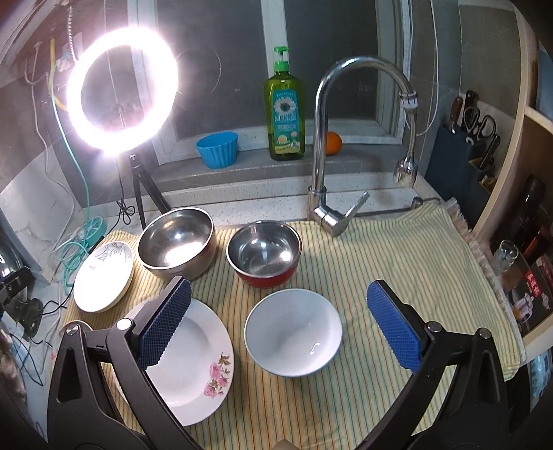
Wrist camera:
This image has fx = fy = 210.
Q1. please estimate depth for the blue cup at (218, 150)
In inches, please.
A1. 18.6 inches.

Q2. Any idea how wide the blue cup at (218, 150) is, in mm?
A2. 96 millimeters.

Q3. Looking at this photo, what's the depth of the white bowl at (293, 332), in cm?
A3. 24.6 centimeters.

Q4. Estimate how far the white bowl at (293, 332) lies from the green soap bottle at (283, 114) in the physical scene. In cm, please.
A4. 42.1 centimeters.

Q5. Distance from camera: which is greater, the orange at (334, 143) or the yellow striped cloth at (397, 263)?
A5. The orange.

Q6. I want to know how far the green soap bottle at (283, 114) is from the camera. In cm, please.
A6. 43.5 centimeters.

